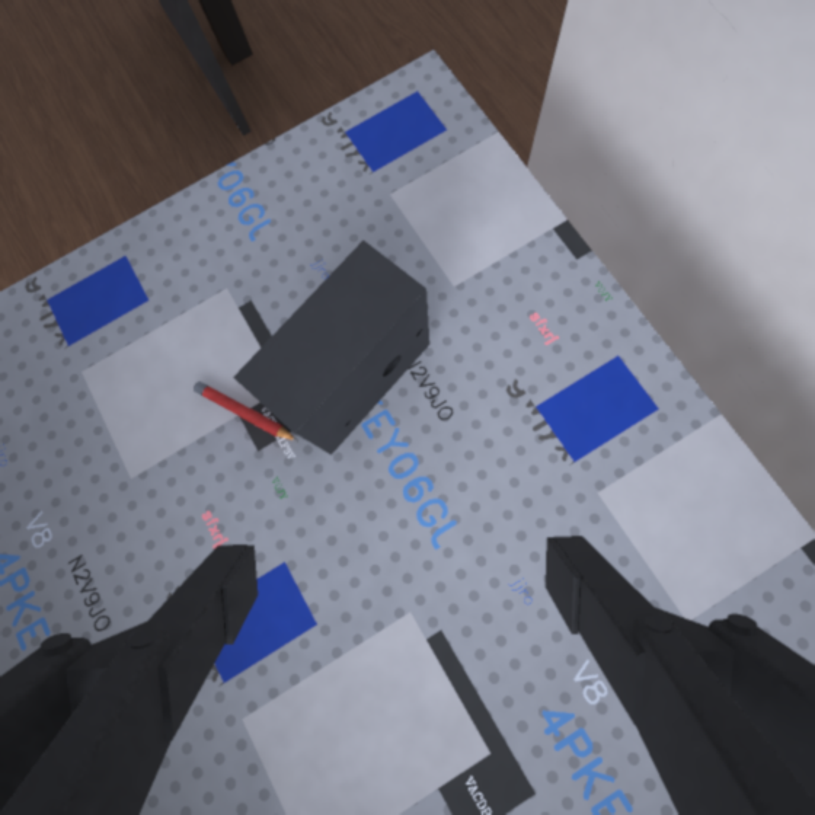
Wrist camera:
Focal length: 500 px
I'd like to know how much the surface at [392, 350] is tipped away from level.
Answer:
~89 deg
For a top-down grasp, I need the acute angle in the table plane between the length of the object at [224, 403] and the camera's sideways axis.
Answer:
~28 deg
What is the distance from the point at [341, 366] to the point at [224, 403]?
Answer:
~18.7 cm
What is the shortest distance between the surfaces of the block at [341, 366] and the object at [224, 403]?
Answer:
~1.0 cm
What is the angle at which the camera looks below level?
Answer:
~77 deg
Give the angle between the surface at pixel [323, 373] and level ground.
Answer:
~0 deg
